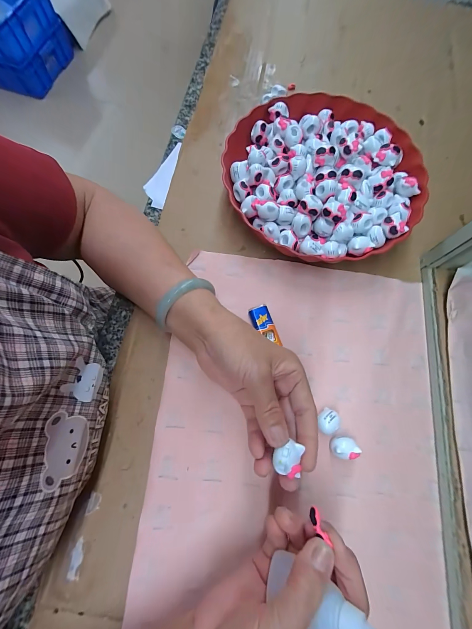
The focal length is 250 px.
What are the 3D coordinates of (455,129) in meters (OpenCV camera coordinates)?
(0.399, -0.336, 0.457)

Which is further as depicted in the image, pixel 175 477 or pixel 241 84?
pixel 241 84

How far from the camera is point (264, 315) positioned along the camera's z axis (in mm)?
286

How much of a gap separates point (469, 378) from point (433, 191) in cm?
44.0

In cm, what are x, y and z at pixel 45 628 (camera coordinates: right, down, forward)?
(-16.5, 27.2, 21.7)

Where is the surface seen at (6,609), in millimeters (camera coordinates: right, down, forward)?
(-144, 185, 157)

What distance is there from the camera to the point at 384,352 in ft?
0.953

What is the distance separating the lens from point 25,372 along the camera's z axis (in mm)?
154

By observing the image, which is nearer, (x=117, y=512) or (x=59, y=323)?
(x=59, y=323)

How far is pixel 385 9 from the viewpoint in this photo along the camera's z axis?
46.9 cm

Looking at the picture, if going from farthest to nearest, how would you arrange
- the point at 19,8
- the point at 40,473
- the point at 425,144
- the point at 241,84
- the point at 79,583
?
the point at 19,8 > the point at 425,144 > the point at 241,84 > the point at 79,583 > the point at 40,473

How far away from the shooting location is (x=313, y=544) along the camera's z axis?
0.167 metres

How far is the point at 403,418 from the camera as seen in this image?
27.3 cm

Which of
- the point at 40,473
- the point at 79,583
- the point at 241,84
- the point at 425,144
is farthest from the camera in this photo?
the point at 425,144

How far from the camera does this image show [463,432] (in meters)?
0.246

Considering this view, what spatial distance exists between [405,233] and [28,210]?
0.371m

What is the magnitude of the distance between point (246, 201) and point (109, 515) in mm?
355

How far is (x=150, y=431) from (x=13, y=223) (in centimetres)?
22.0

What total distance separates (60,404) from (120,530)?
14.3 cm

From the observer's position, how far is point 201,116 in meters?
0.396

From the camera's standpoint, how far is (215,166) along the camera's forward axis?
0.351 m

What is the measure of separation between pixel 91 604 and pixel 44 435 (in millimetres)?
174

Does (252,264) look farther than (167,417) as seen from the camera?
Yes
